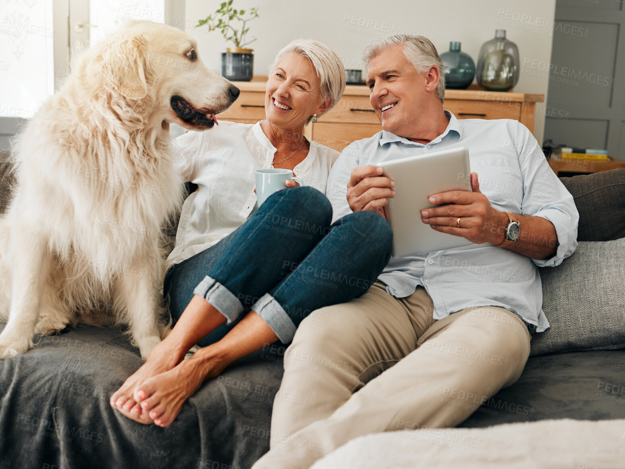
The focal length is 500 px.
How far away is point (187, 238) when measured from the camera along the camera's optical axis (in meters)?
1.57

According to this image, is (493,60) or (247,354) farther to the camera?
(493,60)

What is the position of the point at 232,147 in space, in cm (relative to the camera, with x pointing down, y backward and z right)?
(-29, -166, -26)

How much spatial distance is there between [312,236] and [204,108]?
460 mm

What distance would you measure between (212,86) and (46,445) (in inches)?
36.8

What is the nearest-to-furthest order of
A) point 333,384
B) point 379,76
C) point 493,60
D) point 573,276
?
point 333,384 < point 573,276 < point 379,76 < point 493,60

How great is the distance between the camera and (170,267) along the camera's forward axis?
4.98ft

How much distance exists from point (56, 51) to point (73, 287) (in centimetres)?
300

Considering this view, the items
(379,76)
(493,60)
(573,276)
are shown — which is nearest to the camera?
(573,276)

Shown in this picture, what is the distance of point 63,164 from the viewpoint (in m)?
1.21

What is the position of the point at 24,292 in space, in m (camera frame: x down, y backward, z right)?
(0.14, -1.22, -0.71)

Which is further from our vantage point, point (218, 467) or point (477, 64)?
point (477, 64)

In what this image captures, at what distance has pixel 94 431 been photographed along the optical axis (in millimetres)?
1024

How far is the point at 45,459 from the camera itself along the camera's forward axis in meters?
1.05

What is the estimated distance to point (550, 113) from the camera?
4.96 meters

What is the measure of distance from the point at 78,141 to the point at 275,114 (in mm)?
657

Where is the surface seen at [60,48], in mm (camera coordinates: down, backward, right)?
(-1375, -3695, -1865)

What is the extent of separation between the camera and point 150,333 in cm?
134

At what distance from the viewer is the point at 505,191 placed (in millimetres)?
1437

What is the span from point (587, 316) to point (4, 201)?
186cm

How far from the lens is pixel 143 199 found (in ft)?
4.25

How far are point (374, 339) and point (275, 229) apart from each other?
342 millimetres

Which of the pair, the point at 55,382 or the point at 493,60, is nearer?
the point at 55,382
